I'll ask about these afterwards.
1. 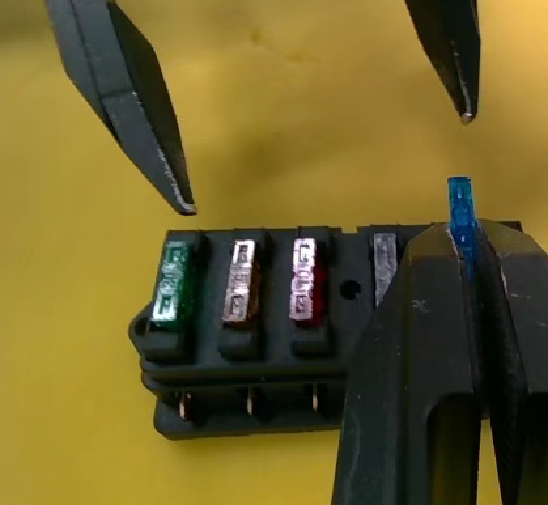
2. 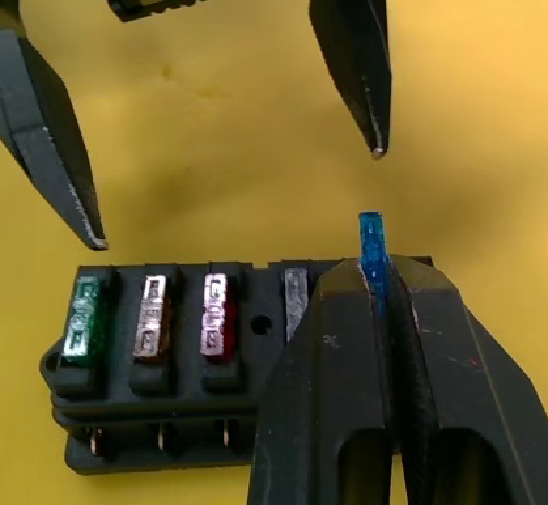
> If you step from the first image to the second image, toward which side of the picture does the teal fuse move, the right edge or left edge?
Left edge.
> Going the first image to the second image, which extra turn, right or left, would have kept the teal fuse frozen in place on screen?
Left.
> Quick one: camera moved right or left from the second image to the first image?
Left.
